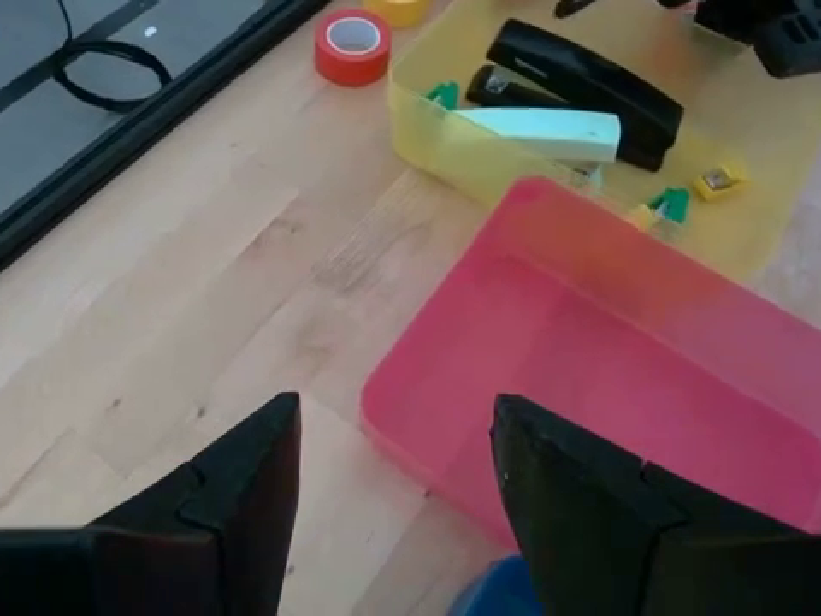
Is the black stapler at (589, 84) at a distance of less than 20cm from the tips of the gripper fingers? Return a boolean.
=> False
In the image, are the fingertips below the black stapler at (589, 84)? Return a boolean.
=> True
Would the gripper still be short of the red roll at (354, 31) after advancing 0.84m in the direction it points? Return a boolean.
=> False
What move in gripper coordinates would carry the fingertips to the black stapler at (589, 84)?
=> Right by 16.0cm; up by 7.5cm; forward by 31.6cm
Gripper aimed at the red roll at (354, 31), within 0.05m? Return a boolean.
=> False
